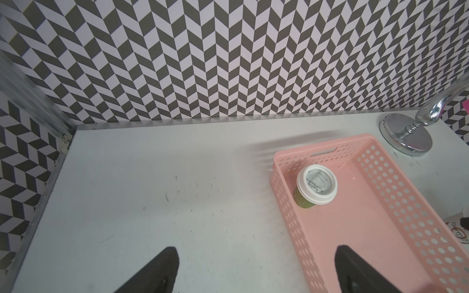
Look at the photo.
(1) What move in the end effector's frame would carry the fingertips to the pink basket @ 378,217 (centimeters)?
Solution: Move 29.0 cm to the right, 18.9 cm down and 20.4 cm forward.
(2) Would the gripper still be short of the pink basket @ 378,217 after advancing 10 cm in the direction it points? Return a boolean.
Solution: True
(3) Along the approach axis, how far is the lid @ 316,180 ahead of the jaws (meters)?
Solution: Something like 0.195 m.
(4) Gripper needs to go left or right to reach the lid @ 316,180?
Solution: My answer: right.
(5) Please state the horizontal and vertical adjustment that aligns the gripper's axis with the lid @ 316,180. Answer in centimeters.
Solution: To line the gripper up with the lid @ 316,180 in its own frame, it should move 13.1 cm to the right and 9.1 cm down.
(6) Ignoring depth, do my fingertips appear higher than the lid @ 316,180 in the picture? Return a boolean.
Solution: False.
